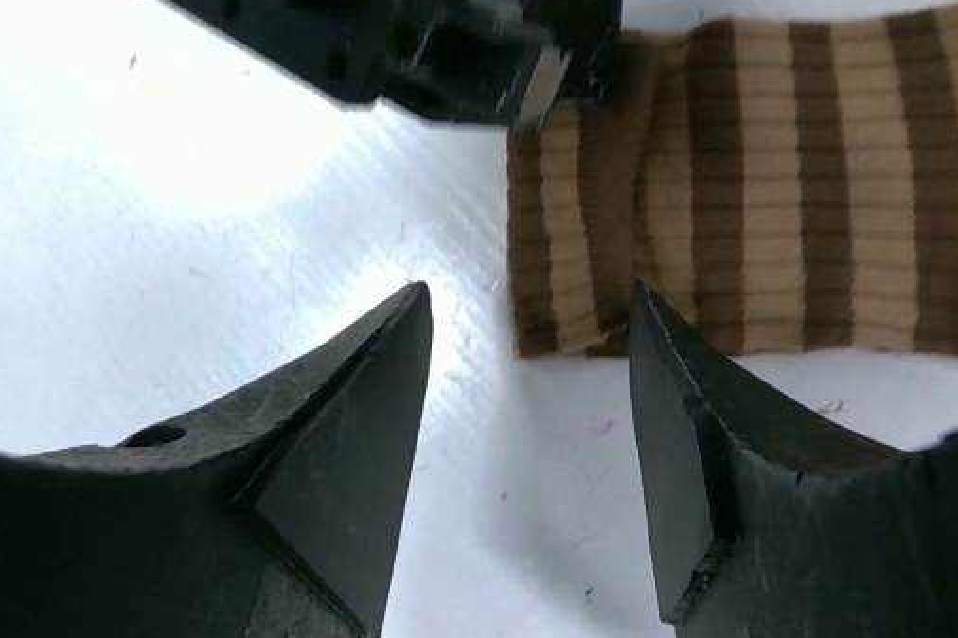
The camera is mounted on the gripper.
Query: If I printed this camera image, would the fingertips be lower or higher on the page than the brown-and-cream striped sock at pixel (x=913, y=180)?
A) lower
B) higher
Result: A
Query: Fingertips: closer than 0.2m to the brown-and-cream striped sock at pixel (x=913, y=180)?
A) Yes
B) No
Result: A
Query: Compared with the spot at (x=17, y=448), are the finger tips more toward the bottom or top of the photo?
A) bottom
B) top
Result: B
